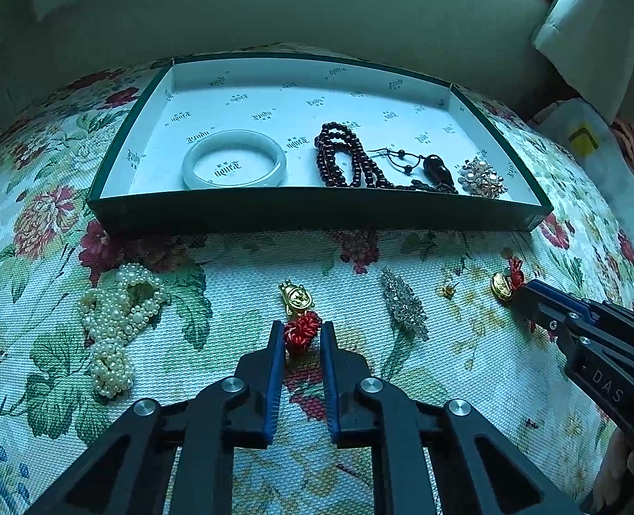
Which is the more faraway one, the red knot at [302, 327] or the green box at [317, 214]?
The green box is more distant.
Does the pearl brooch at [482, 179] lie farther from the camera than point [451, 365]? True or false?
True.
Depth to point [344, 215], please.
It's about 15.5 cm away.
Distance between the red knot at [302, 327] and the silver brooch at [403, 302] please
approx 5.4 cm
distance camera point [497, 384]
The depth is 13.0 cm.
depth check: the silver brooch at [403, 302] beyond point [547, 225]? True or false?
False.
